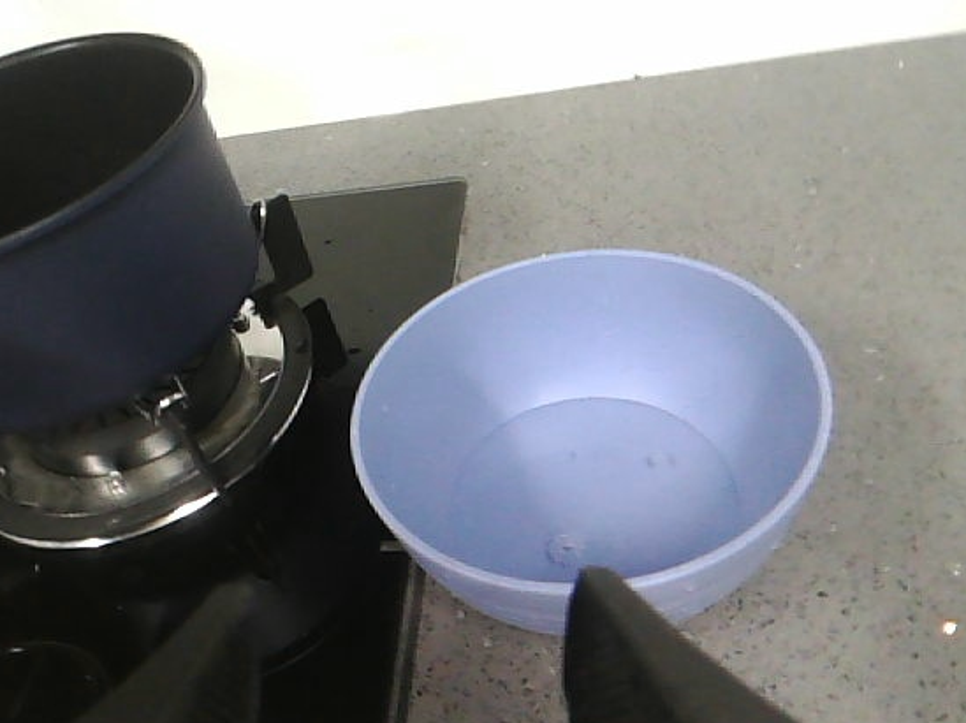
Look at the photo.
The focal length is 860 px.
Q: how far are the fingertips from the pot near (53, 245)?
223 millimeters.
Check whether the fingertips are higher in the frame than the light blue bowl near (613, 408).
No.
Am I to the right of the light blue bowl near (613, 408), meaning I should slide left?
No.
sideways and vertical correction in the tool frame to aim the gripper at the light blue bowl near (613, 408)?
81 millimeters right, 51 millimeters down.
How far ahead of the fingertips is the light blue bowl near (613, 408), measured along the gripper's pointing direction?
219 millimeters.
